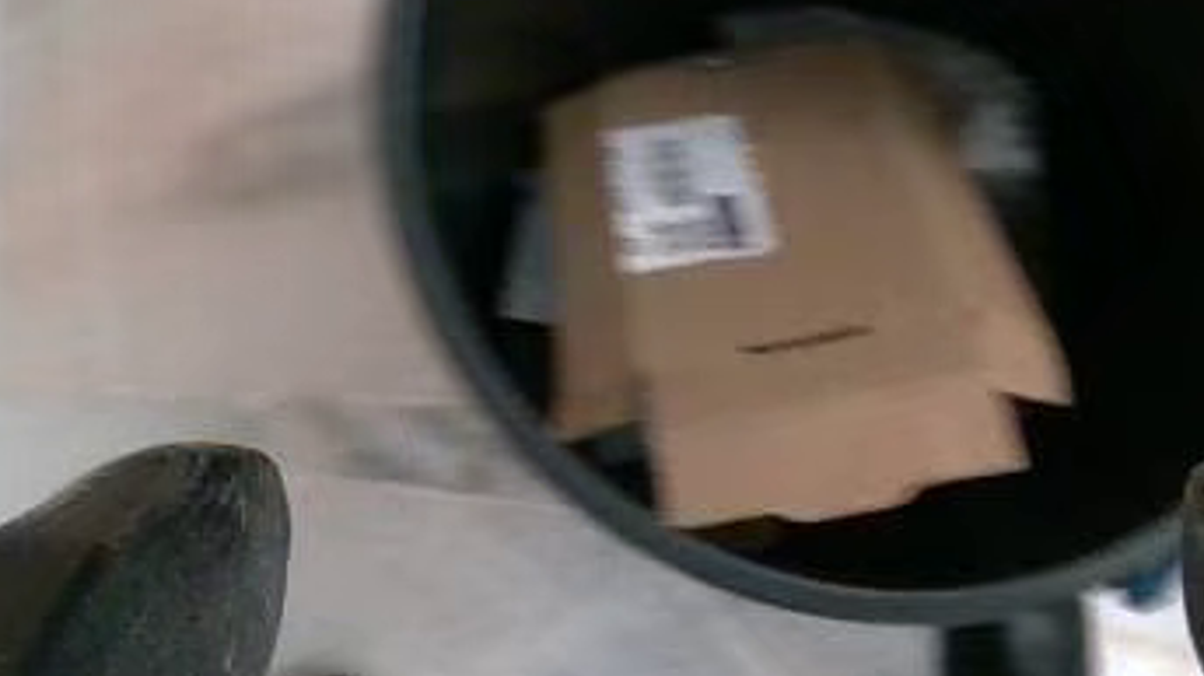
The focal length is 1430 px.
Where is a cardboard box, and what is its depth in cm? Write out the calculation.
Location: (789, 285)
Endpoints: (560, 319), (1010, 251)
Apparent span = sqrt((1010 - 560)**2 + (319 - 251)**2) = 455 px
Real span ~ 15.4 cm
Distance from the camera = focal length * real span / apparent span = 1430 * 15.4 / 455 = 48.4 cm
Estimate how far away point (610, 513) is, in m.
0.368
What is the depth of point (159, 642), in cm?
7.7
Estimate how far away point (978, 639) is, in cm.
63.2
